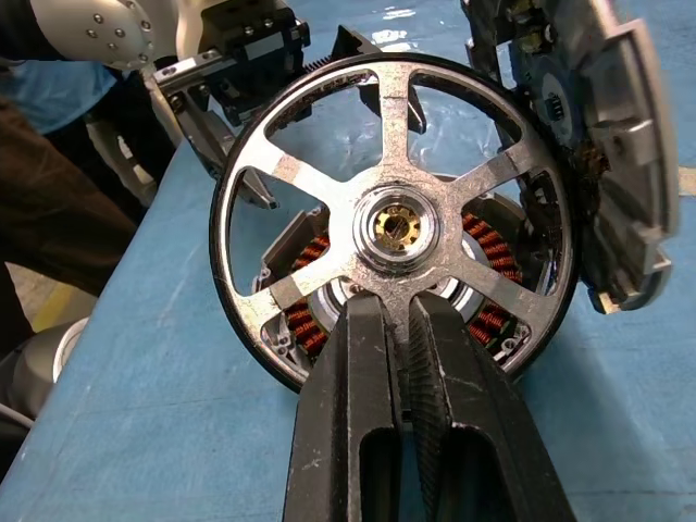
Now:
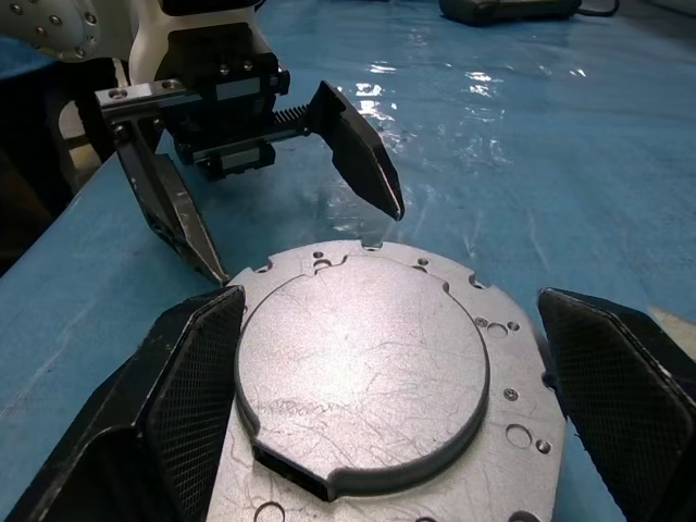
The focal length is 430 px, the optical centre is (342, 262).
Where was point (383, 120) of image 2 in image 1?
hidden
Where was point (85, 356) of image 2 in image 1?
[201, 280]
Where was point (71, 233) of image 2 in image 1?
[166, 206]
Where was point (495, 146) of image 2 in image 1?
hidden
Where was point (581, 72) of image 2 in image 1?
out of view
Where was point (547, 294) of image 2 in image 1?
on the gripper
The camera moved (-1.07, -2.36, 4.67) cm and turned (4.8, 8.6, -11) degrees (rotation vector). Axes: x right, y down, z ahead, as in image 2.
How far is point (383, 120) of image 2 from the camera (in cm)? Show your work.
Same point in image 1: hidden, so can't triangulate
Depth ~ 32.9 cm
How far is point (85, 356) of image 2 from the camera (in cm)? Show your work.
Same point in image 1: (201, 280)
Lens distortion: small
With the camera's turn undone = (201, 280) rotated by (-4.8, -8.6, 11) degrees = (120, 283)
Parallax in y = 283 - 356 = -73 px
Pixels from centre = 283 - 262 = 21 px
Depth = (focal length * move down - pixels from centre * move ahead) / parallax = (430 * (-2.36) - 21 * 4.67) / (-73) = (-1014.8 - 98.07) / (-73) = -1112.87 / (-73) = 15.2 cm
